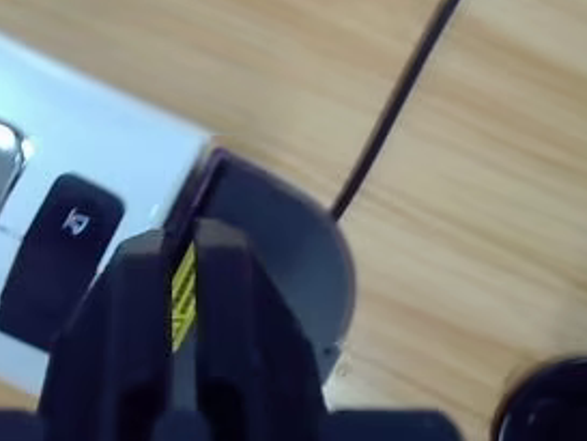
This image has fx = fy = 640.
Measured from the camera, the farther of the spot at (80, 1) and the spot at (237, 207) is the spot at (80, 1).
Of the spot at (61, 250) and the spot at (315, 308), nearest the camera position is the spot at (61, 250).
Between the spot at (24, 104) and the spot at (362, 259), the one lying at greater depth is the spot at (362, 259).
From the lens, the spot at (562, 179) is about 419 mm away.
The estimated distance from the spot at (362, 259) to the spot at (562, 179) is 128 mm.
